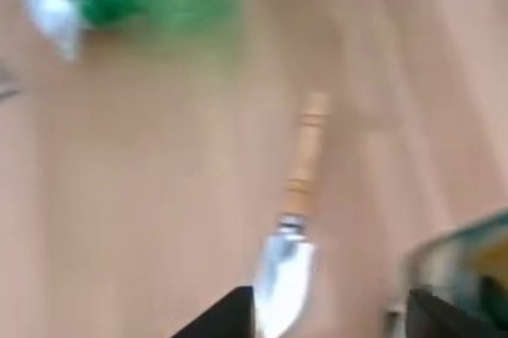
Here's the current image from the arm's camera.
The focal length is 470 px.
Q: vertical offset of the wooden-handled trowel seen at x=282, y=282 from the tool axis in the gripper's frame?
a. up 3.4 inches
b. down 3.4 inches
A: b. down 3.4 inches
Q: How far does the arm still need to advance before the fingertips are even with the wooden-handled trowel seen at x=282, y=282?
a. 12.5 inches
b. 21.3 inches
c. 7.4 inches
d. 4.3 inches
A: c. 7.4 inches
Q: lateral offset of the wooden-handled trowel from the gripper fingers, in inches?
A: Left 0.6 inches.
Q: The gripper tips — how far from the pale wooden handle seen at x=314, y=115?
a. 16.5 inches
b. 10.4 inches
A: b. 10.4 inches
